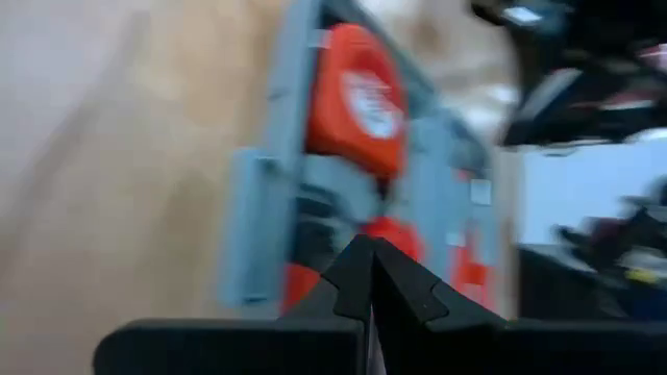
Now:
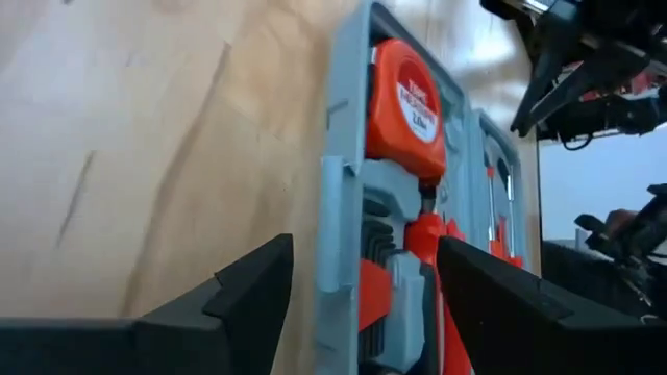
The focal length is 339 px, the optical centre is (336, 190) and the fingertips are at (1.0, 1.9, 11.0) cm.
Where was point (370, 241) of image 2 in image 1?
[302, 247]
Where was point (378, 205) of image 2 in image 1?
[322, 206]
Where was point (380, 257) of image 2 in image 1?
[316, 264]
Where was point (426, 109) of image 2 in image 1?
[387, 104]
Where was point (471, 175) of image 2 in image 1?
[438, 178]
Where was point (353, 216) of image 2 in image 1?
[274, 216]
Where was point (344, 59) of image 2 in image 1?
[289, 40]
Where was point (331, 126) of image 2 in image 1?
[269, 115]
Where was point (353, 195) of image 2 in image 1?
[274, 193]
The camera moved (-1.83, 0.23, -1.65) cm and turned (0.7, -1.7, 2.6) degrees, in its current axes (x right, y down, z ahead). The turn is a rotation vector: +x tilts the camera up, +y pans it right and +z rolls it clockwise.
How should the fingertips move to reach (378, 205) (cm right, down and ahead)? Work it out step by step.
Same point in image 1: (322, 206)
Lens distortion: small
Corrected for the turn = (322, 206) rotated by (-0.7, 1.7, -2.6) degrees = (333, 211)
Parallax in x = 333 - 378 = -45 px
Pixels from centre = 333 - 336 = -3 px
Depth = (focal length · move right - pixels from centre · move ahead) / parallax = (339 · (-1.83) - (-3) · (-1.65)) / (-45) = (-620.37 - 4.95) / (-45) = -625.32 / (-45) = 13.9 cm
Right of the camera = (x - centre x) · depth / focal length = (378 - 336) · 13.9 / 339 = 1.7 cm
Down from the camera = (y - centre y) · depth / focal length = (205 - 190) · 13.9 / 339 = 0.6 cm
Offset = (right, down, depth) - fingertips = (1.7, 0.6, 13.9) - (1.0, 1.9, 11.0) = (0.7, -1.3, 2.9) cm
Between the fingers? no
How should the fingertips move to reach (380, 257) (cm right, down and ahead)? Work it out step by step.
Same point in image 1: (316, 264)
Lens distortion: small
Corrected for the turn = (316, 264) rotated by (-0.7, 1.7, -2.6) degrees = (330, 269)
Parallax in x = 330 - 380 = -50 px
Pixels from centre = 330 - 336 = -6 px
Depth = (focal length · move right - pixels from centre · move ahead) / parallax = (339 · (-1.83) - (-6) · (-1.65)) / (-50) = (-620.37 - 9.9) / (-50) = -630.27 / (-50) = 12.6 cm
Right of the camera = (x - centre x) · depth / focal length = (380 - 336) · 12.6 / 339 = 1.6 cm
Down from the camera = (y - centre y) · depth / focal length = (257 - 190) · 12.6 / 339 = 2.5 cm
Offset = (right, down, depth) - fingertips = (1.6, 2.5, 12.6) - (1.0, 1.9, 11.0) = (0.6, 0.6, 1.6) cm
Between the fingers? maybe
